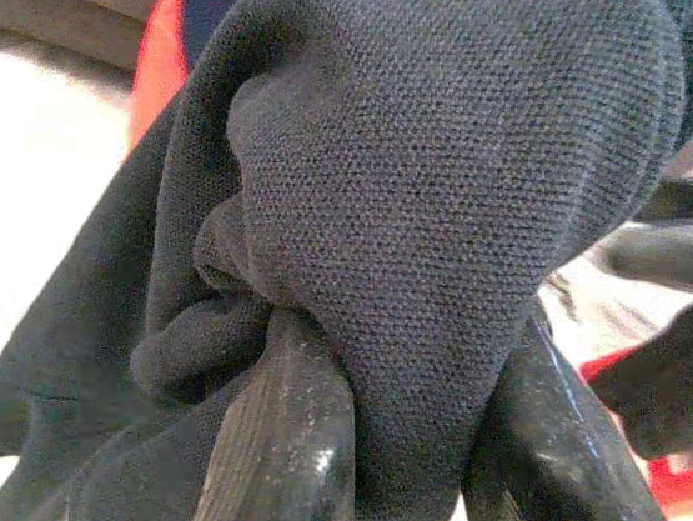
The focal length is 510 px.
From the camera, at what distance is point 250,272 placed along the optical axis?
79 mm

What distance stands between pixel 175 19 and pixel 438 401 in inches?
21.52

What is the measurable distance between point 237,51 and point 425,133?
48 mm

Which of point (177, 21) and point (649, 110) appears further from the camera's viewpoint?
point (177, 21)

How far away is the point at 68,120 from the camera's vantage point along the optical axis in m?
0.94

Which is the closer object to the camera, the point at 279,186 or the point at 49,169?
the point at 279,186

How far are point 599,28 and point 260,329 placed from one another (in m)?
0.07

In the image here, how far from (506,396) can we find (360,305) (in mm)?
21

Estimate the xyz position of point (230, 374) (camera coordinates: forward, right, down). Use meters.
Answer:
(0.104, -0.023, 0.023)

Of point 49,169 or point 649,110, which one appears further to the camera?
point 49,169

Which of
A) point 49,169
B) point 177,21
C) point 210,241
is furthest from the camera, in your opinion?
point 49,169

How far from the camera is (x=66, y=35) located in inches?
34.64

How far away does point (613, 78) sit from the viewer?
0.191 ft

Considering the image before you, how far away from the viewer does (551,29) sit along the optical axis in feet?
0.20

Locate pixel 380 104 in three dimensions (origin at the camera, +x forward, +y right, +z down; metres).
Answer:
(0.063, 0.004, -0.019)

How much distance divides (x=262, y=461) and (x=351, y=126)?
0.04 meters

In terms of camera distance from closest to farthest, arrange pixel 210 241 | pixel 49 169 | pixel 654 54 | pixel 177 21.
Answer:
1. pixel 654 54
2. pixel 210 241
3. pixel 177 21
4. pixel 49 169

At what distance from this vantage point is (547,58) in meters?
0.06

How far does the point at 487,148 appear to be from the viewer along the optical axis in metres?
0.06

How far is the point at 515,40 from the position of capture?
0.06m

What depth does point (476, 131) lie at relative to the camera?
6.0 centimetres

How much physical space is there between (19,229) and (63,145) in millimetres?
192

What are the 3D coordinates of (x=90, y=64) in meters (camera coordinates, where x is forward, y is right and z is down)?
(1.033, -0.514, -0.396)
